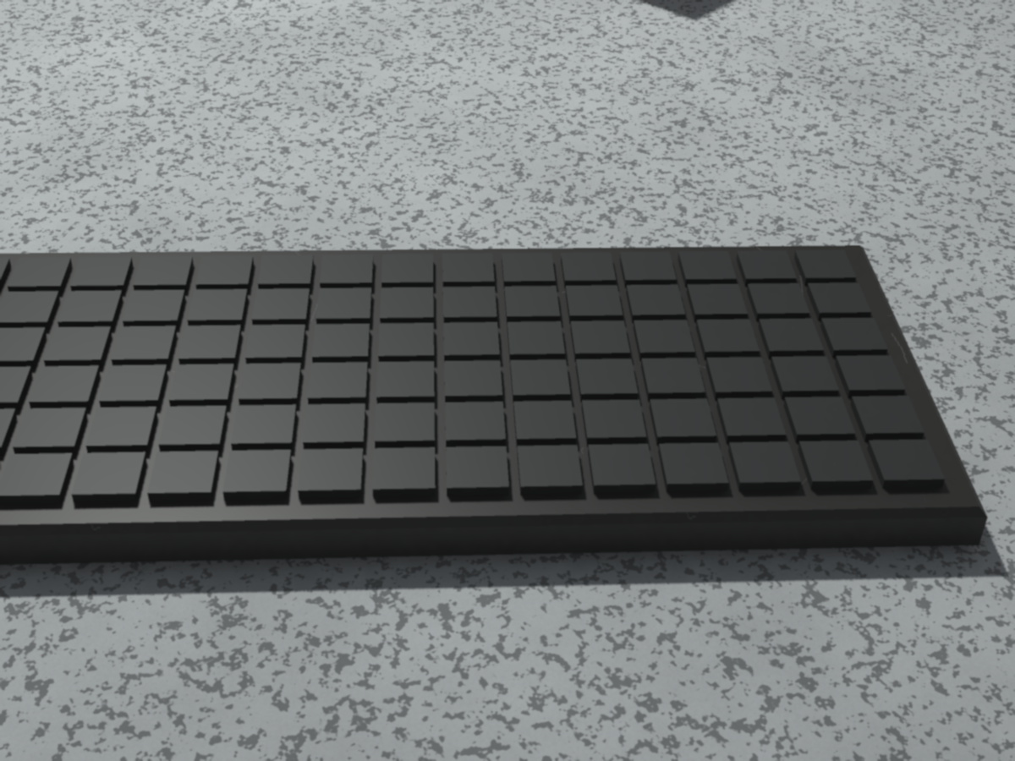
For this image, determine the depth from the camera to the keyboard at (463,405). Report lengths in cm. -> About 38.6 cm
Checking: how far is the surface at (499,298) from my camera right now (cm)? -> About 43.2 cm
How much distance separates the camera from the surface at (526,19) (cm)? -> About 63.4 cm
